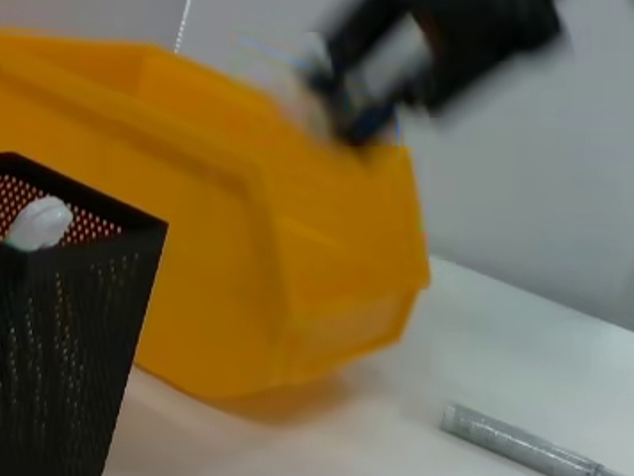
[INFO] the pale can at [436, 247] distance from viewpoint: No pale can in view
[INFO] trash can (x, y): [221, 250]
